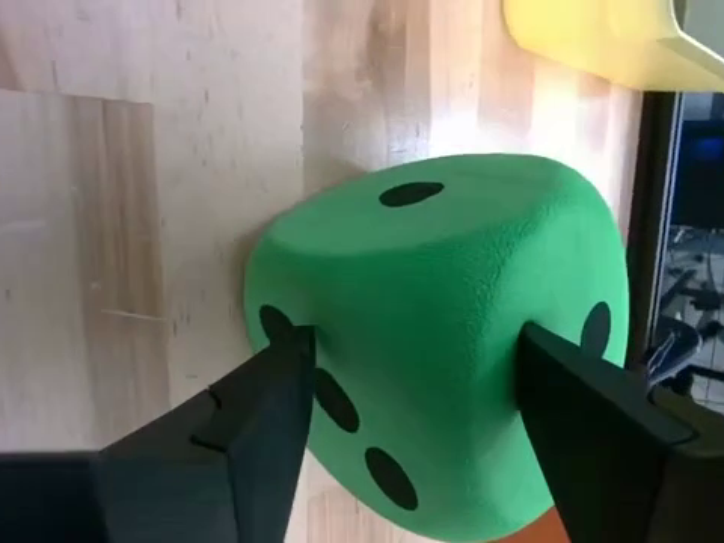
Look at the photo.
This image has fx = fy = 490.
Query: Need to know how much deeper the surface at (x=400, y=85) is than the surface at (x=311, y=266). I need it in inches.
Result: 1.6 in.
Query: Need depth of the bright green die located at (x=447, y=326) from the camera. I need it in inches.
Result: 3.4 in.
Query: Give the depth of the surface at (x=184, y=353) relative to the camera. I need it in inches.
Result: 4.6 in.
